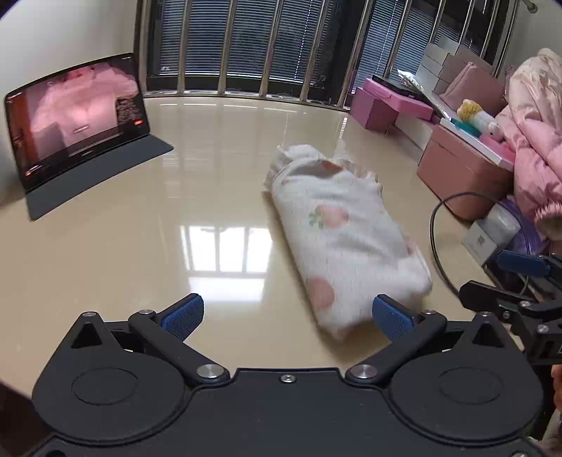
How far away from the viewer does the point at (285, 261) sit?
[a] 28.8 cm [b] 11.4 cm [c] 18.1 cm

a

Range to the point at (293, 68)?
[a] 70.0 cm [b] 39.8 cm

a

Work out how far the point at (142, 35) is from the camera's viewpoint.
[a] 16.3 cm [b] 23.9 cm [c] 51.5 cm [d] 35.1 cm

c

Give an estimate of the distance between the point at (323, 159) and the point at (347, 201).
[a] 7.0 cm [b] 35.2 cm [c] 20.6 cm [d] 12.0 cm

a

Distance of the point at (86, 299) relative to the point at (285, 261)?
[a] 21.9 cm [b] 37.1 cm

a

